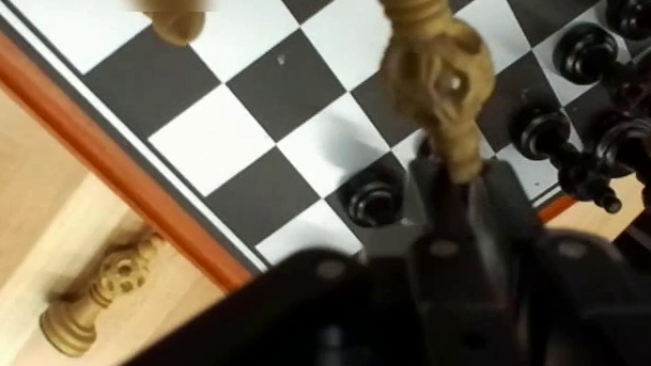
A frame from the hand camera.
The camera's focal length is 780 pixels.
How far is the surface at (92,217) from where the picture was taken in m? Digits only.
0.364
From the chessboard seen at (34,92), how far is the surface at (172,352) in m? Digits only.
0.237
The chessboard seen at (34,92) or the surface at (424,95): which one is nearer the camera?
surface at (424,95)
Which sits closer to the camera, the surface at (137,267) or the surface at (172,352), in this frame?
surface at (172,352)
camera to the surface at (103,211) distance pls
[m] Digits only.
0.364
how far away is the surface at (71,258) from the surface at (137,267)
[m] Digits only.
0.033
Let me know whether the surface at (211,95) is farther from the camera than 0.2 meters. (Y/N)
Y.
